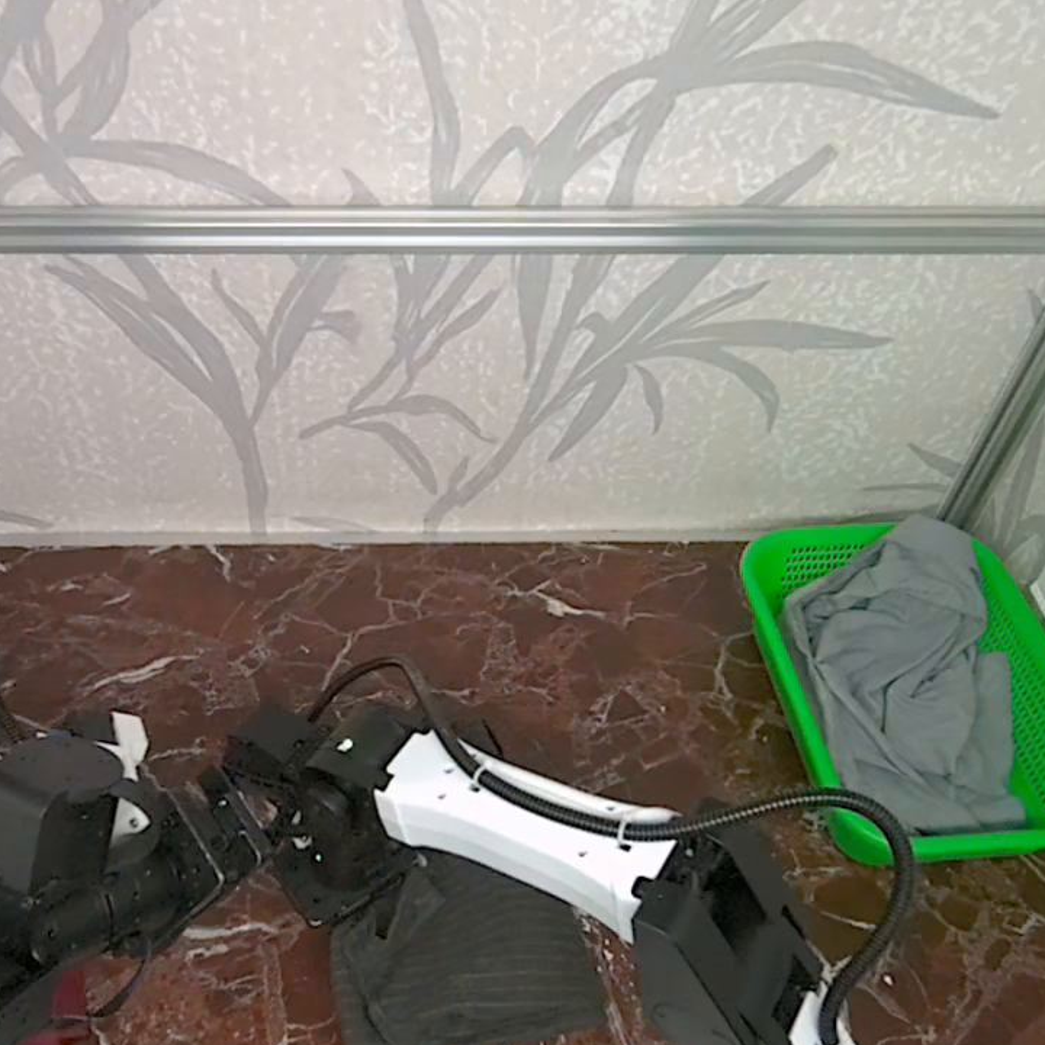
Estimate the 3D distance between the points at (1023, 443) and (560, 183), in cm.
58.9
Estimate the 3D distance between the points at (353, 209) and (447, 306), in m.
0.140
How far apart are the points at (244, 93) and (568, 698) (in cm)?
64.2
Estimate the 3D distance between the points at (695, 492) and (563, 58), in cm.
53.0
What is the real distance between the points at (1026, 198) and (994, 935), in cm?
66.4
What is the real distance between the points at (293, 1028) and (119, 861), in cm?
35.8
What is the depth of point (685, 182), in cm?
96.7
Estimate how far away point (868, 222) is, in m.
0.972
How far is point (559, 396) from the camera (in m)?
1.151
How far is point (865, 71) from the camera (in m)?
0.889
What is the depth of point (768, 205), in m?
0.985
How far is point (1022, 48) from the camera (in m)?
0.875
